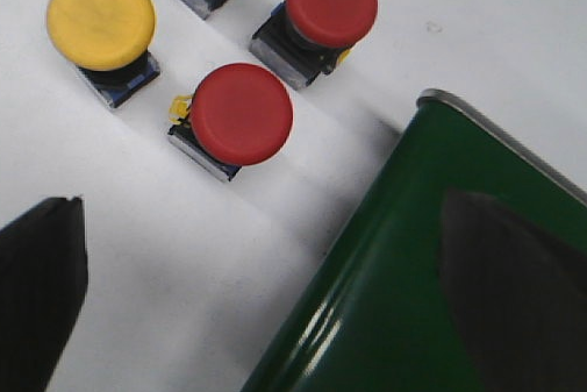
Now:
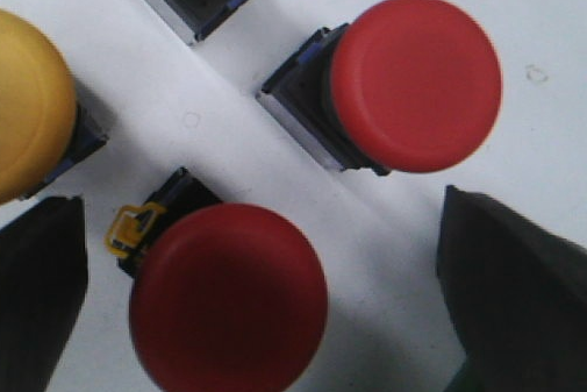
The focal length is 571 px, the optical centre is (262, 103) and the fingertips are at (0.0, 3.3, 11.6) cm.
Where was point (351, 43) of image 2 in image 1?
out of view
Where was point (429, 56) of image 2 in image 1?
out of view
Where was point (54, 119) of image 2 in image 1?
[147, 23]
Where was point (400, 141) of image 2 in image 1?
[324, 28]
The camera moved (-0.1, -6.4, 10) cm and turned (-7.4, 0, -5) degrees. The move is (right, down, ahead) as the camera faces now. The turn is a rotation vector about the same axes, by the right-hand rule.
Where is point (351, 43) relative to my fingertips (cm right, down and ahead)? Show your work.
In image 1: out of view, so can't triangulate
Estimated depth ≈ 12.0 cm
Right of the camera = (x − centre x) × depth / focal length = (351 − 262) × 12.0 / 571 = 1.9 cm
Down from the camera = (y − centre y) × depth / focal length = (43 − 103) × 12.0 / 571 = -1.3 cm
Offset = (right, down, depth) − fingertips = (1.9, -1.3, 12.0) − (0.0, 3.3, 11.6) = (1.9, -4.6, 0.4) cm
Is that point where the fingertips would close? no
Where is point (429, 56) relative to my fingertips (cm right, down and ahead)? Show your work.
In image 1: out of view, so can't triangulate
Estimated depth ≈ 12.2 cm
Right of the camera = (x − centre x) × depth / focal length = (429 − 262) × 12.2 / 571 = 3.6 cm
Down from the camera = (y − centre y) × depth / focal length = (56 − 103) × 12.2 / 571 = -1.0 cm
Offset = (right, down, depth) − fingertips = (3.6, -1.0, 12.2) − (0.0, 3.3, 11.6) = (3.6, -4.3, 0.6) cm
Is that point where the fingertips would close? no
